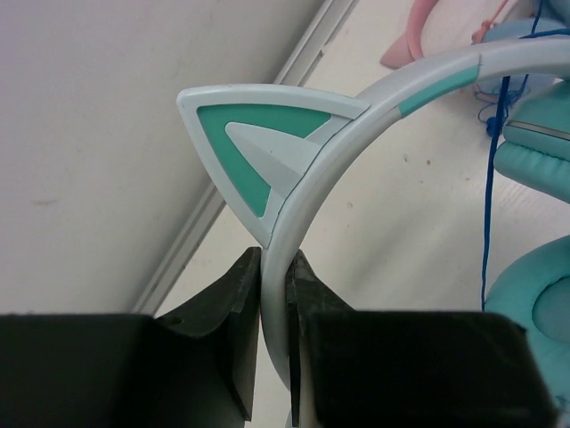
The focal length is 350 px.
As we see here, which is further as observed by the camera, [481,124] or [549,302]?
[481,124]

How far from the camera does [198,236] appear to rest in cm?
58.2

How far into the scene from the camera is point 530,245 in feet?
1.186

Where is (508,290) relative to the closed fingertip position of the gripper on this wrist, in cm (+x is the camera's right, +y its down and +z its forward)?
(11.5, 1.9, 2.1)

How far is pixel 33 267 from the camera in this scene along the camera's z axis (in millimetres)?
459

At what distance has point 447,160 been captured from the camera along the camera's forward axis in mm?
404

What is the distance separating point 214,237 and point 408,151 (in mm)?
313

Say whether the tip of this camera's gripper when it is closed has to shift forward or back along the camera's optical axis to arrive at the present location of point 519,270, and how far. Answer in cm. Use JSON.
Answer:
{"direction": "forward", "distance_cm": 2.2}

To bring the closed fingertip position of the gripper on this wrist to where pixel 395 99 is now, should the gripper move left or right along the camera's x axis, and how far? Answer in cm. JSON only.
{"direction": "right", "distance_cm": 3.5}

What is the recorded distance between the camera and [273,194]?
10.6cm

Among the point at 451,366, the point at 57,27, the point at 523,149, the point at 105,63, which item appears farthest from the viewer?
the point at 105,63

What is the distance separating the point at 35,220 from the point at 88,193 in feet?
0.220

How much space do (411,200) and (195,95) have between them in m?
0.368

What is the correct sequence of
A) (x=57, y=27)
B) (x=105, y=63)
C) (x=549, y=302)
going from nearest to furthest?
(x=549, y=302)
(x=57, y=27)
(x=105, y=63)

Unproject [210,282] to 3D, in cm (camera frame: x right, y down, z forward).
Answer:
(-12.1, 10.0, 54.8)

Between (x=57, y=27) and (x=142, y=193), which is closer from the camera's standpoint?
(x=57, y=27)

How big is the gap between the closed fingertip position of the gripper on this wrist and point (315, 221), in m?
0.327

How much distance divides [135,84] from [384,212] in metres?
0.336

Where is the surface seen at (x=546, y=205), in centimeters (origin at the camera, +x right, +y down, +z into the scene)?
(26.9, -1.4, 35.7)

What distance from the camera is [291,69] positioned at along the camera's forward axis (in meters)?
0.528

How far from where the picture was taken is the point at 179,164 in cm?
53.0

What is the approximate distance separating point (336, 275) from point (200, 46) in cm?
33.8

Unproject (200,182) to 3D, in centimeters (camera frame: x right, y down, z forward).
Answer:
(-14.4, -6.1, 58.0)

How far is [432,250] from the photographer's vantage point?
40.4cm

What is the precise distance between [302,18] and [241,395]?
0.551m

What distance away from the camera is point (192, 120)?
0.098 m
